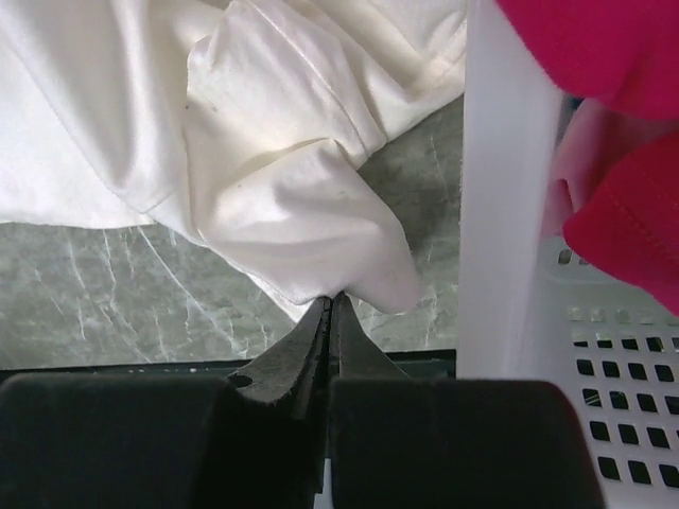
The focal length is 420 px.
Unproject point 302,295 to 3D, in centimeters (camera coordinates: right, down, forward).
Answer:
(-1.6, 1.5, 14.9)

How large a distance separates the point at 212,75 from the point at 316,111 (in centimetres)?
4.0

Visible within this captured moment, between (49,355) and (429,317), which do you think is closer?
(429,317)

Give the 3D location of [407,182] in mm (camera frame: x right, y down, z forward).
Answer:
(29, -34, 204)

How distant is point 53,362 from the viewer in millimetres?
369

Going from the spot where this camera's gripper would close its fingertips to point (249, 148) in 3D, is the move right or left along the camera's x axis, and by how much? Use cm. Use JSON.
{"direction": "left", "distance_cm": 3.6}

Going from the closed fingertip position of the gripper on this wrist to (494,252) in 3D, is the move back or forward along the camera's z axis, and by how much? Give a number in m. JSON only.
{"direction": "back", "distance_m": 0.052}

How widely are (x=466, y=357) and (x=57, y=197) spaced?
244 mm

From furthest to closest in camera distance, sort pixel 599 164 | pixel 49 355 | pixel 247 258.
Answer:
pixel 49 355
pixel 247 258
pixel 599 164

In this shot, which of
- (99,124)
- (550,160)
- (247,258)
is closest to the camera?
(550,160)

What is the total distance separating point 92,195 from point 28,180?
0.038 meters

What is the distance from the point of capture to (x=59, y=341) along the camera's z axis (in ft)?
1.144

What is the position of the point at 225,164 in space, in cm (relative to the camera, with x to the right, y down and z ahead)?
(-5.2, -3.7, 17.7)

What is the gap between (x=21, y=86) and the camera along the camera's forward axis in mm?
203

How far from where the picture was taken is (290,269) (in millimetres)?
158

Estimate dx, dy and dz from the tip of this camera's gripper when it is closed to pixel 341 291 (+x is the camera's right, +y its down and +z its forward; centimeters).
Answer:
(0.3, -0.5, -0.3)

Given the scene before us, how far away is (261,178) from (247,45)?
50 millimetres

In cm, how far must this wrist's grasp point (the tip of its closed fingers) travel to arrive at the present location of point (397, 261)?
3.1

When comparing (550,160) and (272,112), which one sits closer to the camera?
(550,160)

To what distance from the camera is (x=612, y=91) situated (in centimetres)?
7.5

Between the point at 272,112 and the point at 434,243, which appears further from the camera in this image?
the point at 434,243

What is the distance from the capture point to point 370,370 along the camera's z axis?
0.263 feet

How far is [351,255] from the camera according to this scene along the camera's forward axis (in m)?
0.156

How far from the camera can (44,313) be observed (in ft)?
1.080

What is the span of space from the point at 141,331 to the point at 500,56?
1.051 ft

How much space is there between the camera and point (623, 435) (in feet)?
0.706
